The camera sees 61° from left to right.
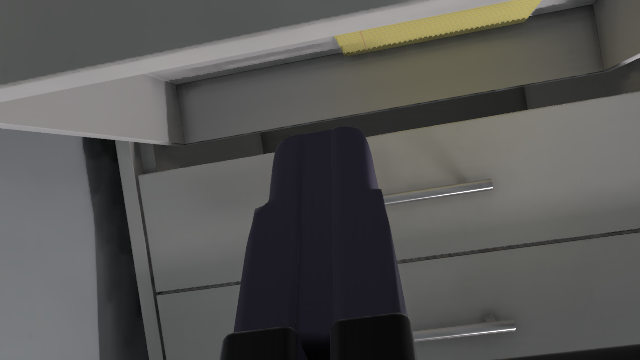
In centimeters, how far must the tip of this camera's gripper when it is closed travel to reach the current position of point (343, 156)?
2.4

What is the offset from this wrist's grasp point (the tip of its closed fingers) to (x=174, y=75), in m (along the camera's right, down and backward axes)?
(-0.178, -0.128, -0.523)

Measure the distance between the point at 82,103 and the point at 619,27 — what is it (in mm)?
538

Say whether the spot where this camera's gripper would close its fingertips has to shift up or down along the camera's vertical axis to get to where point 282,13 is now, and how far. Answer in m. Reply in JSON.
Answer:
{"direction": "up", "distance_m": 0.051}

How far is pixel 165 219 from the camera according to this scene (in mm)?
653

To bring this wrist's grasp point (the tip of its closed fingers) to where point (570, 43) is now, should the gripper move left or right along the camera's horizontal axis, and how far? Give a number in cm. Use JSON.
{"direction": "right", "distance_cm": 28.6}

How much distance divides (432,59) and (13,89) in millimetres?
546

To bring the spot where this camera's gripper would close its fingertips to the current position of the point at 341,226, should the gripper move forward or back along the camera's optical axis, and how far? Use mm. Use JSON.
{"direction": "back", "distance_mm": 37}

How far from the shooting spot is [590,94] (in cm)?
75.7

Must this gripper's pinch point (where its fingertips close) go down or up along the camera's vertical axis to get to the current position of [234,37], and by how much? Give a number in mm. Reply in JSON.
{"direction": "up", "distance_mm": 45}

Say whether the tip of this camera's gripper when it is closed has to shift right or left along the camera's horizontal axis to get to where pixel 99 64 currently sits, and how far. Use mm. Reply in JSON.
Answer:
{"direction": "left", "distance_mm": 72}

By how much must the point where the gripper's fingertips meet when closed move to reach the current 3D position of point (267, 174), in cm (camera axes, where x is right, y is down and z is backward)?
(-6.4, -0.9, -50.2)

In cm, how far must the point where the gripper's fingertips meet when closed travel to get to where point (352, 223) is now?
3.8

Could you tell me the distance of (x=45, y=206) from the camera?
0.593 metres

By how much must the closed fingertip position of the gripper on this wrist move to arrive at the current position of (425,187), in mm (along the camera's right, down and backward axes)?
(113, 5, -475)

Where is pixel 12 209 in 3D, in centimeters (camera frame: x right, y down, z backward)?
(-30.6, 2.9, -54.3)

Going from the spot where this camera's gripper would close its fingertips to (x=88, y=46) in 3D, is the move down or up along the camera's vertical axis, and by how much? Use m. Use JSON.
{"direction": "up", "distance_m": 0.044}

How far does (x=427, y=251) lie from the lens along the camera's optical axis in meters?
0.607

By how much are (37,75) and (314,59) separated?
0.527m

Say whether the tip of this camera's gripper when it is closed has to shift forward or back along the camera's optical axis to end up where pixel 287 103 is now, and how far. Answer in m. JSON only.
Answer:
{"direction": "forward", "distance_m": 0.553}
